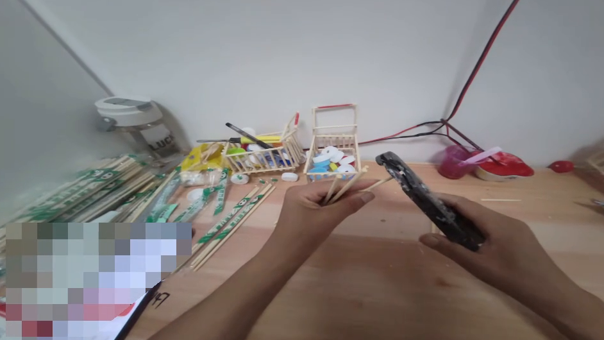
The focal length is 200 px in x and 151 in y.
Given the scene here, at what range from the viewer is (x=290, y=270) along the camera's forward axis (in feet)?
0.65

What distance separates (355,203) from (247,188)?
0.857ft

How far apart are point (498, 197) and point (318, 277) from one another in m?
0.35

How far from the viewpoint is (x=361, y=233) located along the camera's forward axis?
31.8cm

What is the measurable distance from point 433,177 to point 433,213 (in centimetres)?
25.8

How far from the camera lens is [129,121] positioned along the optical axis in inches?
14.73

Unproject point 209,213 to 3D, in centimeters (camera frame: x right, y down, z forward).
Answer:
(-15.4, 9.5, 37.6)

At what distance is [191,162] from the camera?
43.9 centimetres

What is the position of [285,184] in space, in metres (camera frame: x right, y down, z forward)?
(-0.031, 0.035, 0.409)

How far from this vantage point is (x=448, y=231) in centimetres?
18.7

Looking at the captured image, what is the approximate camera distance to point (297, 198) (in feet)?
0.68

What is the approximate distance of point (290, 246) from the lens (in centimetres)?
19.5

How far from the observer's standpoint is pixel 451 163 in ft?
1.20

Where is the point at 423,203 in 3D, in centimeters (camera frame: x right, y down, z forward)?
(11.6, 4.2, 18.7)

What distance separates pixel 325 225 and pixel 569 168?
1.793 feet

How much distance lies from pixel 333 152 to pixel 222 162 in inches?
8.84

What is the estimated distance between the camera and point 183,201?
403 millimetres
